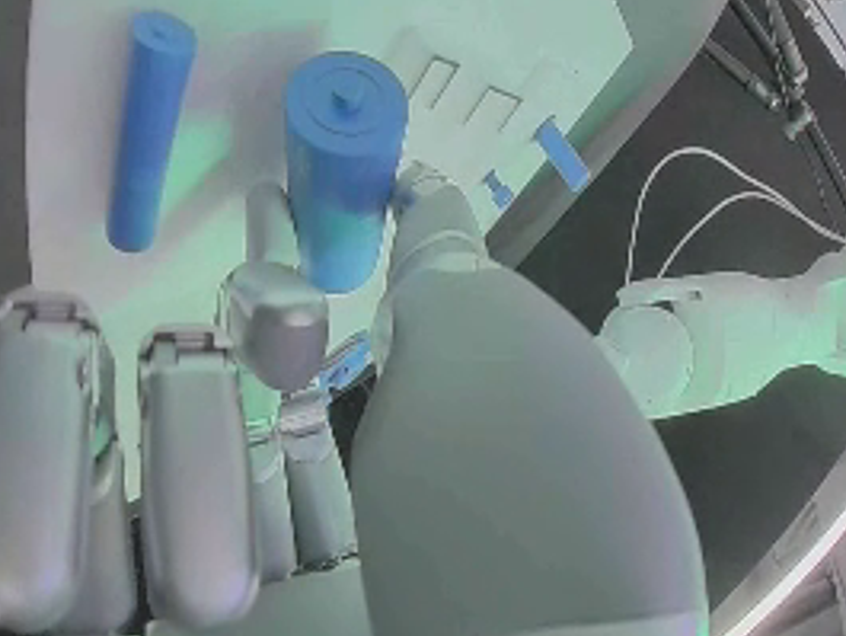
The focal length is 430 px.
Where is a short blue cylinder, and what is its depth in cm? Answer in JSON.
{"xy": [161, 43], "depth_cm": 7.2}
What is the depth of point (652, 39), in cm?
32.5
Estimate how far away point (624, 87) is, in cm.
37.8
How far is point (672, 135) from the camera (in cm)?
61.0
